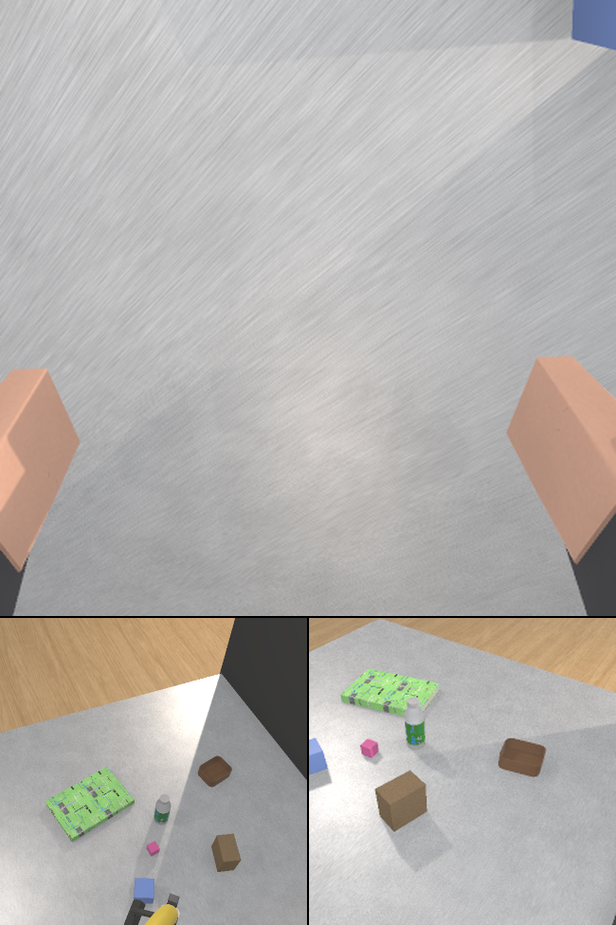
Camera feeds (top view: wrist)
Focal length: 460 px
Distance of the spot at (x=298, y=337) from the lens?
Around 20.5 cm
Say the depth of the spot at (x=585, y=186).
Around 17.2 cm
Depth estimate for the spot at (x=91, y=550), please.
Around 30.6 cm
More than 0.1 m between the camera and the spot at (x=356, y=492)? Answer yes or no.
Yes
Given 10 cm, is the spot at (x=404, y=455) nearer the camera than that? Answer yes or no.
No
